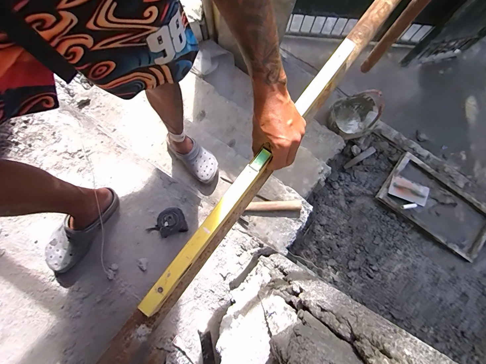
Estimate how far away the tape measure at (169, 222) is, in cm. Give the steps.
Edges: (145, 229), (185, 218)
True size ≈ 13.1 cm
Size in pixels = √((185 − 145)² + (229 − 218)²) = 41 px
Focal length ≈ 260 px
Distance from the camera = focal length × true size / size in pixels = 260 × 13.1 / 41 = 83.1 cm
